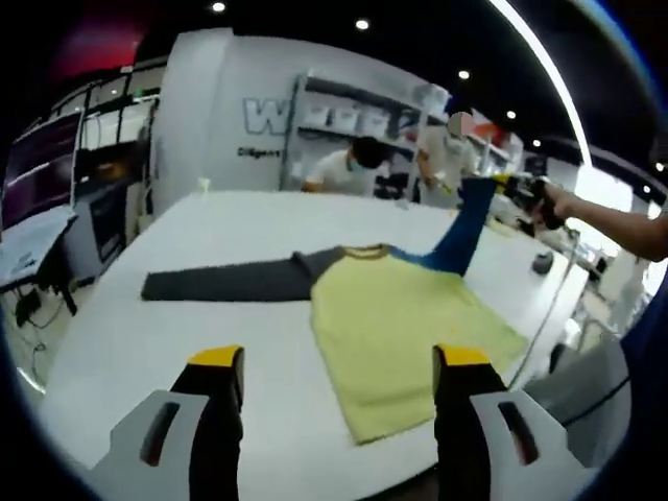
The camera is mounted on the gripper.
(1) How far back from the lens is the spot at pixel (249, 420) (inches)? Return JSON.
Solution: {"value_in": 6.7}
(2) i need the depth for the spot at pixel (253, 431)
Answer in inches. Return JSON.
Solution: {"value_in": 6.2}
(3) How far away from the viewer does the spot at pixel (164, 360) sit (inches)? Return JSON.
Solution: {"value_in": 7.2}
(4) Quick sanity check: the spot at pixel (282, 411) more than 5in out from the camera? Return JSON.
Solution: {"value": true}
